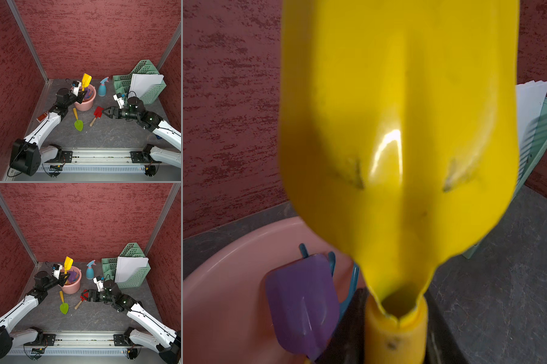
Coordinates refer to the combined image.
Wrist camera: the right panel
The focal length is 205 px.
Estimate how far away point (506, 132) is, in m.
0.06
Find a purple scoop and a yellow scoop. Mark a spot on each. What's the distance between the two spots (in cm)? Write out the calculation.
Purple scoop: at (305, 303), depth ≈ 22.7 cm
Yellow scoop: at (399, 126), depth ≈ 5.5 cm
Offset across the image ≈ 17.2 cm
Depth offset = 22.7 - 5.5 = 17.2 cm
Total distance = sqrt(offset across the image^2 + depth offset^2) = sqrt(17.2^2 + 17.2^2) = 24.3 cm
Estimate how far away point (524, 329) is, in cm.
35.7
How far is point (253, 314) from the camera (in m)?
0.24
